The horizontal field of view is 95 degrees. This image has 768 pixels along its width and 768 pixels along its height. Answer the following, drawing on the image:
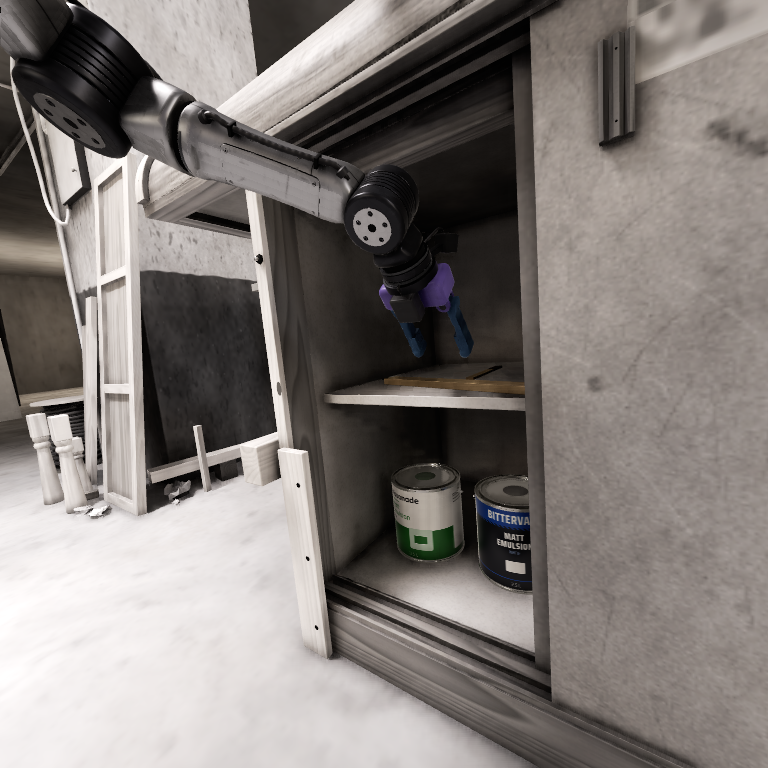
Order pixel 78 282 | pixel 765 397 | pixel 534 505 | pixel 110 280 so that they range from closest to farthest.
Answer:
1. pixel 765 397
2. pixel 534 505
3. pixel 110 280
4. pixel 78 282

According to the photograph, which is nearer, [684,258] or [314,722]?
[684,258]

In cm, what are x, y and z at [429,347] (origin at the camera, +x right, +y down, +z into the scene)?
(13.6, -10.9, 105.5)

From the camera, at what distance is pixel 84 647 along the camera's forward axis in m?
0.690

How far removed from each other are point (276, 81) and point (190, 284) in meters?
1.254

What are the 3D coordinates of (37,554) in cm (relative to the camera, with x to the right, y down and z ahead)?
(-103.5, 50.9, 105.3)

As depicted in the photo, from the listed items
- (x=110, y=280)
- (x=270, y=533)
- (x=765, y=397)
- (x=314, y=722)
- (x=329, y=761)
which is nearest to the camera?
(x=765, y=397)

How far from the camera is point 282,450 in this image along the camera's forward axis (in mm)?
594

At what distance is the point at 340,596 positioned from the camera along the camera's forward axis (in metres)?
0.637

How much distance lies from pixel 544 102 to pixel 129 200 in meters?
1.410

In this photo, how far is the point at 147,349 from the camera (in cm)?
142.5

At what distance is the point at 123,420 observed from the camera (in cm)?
132.6

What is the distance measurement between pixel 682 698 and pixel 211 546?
1.042 m

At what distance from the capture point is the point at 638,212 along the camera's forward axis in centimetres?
30.9

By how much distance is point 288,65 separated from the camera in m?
0.501

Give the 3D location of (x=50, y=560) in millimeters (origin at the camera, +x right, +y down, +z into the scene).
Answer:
(-959, 508, 1014)

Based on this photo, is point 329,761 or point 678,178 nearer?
point 678,178

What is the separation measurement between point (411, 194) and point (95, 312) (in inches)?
72.68

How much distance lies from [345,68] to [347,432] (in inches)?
22.82

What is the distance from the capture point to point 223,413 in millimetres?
1681

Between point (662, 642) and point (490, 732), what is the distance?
27.5 cm

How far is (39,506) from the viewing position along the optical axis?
1419 mm

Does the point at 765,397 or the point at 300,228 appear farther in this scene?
the point at 300,228
